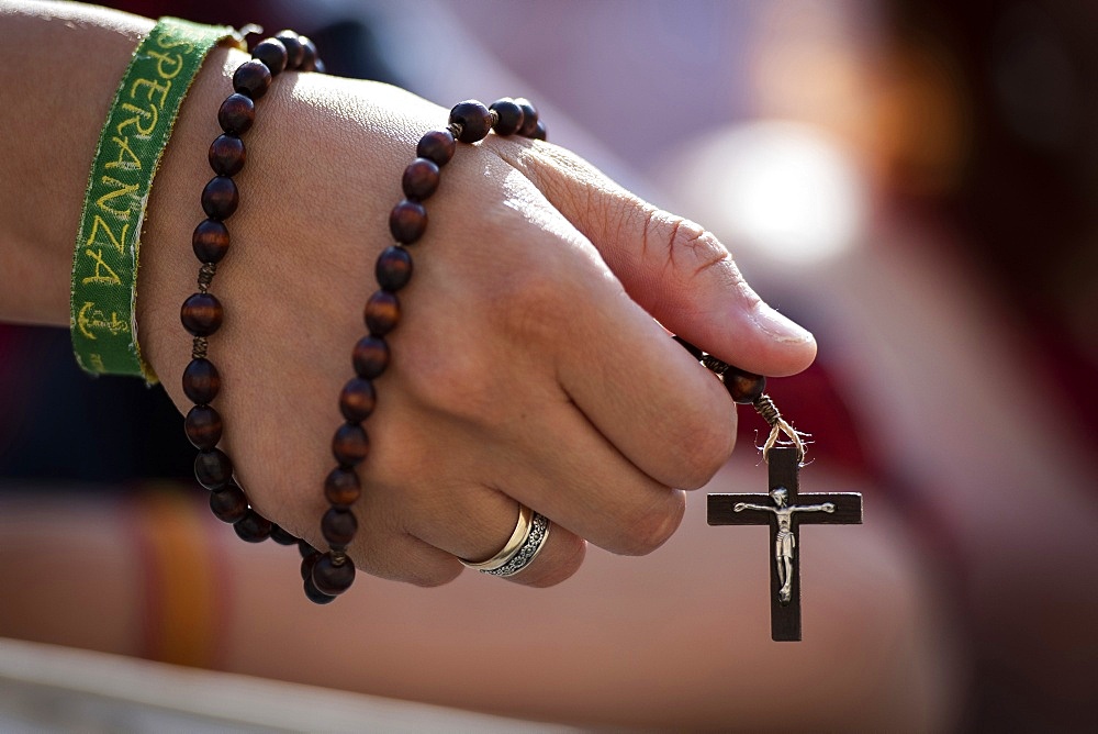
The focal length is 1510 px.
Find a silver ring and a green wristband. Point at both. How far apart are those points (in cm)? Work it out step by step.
Silver ring: pixel (525, 548), depth ≈ 28.6 cm
Green wristband: pixel (129, 192), depth ≈ 27.6 cm
Difference across the image ≈ 9.8 cm
Depth difference = 28.6 - 27.6 = 1.0 cm
Distance = √(difference across the image² + depth difference²) = √(9.8² + 1.0²) = 9.9 cm
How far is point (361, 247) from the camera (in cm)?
27.1
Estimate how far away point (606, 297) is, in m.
0.264
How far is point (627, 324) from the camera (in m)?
0.264
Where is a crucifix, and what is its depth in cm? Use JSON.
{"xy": [785, 530], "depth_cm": 30.2}
